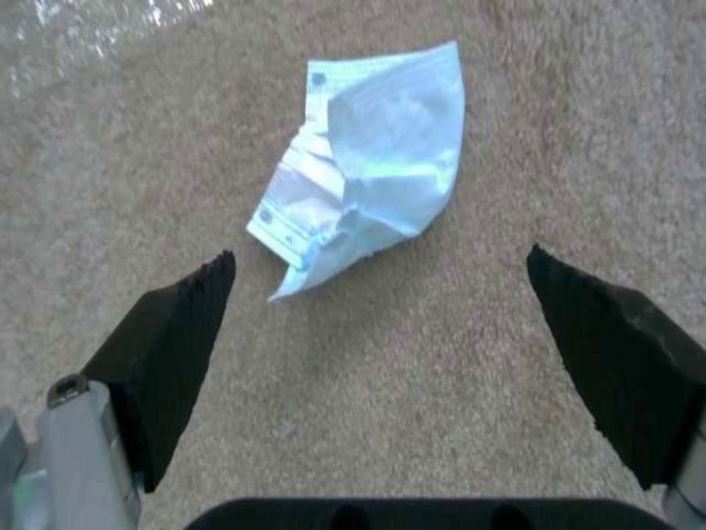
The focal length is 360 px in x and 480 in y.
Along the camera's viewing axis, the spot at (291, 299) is 8 in out.
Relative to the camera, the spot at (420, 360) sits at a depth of 8 in.
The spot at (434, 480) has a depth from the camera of 8 in.
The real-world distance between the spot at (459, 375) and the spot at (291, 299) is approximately 4 in.
